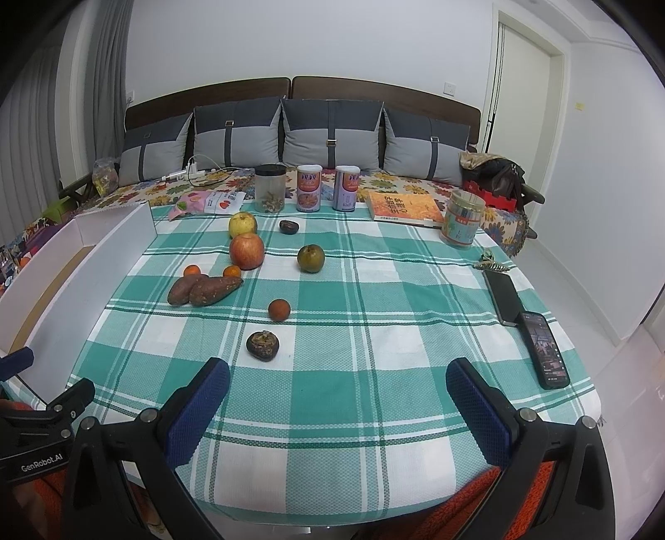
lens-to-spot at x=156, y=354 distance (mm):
284
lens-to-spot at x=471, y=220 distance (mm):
531
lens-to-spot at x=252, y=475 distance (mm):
193
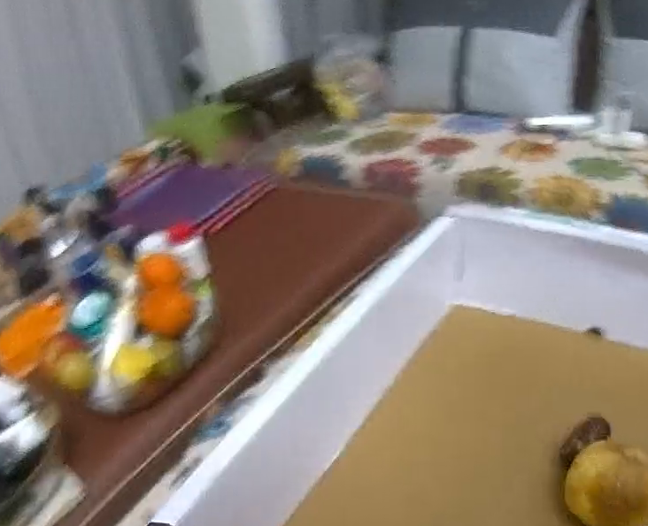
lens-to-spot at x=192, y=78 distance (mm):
2408
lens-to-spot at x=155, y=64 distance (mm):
2915
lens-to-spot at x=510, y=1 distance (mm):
1321
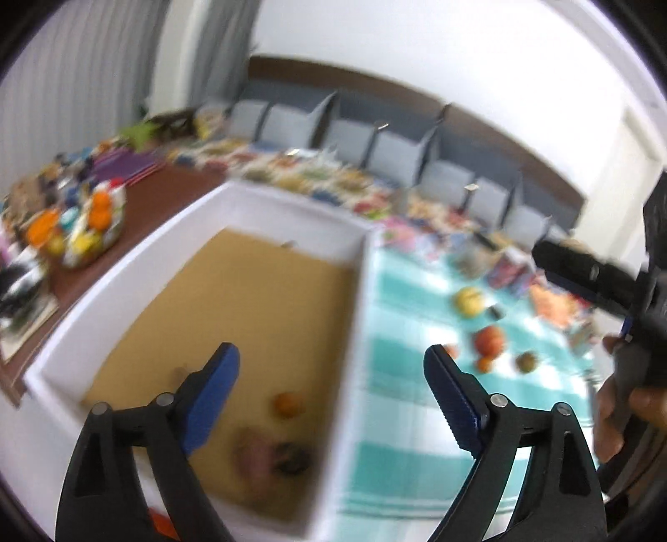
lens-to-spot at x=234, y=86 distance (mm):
1297
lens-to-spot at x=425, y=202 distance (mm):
1224
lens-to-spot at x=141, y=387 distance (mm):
231
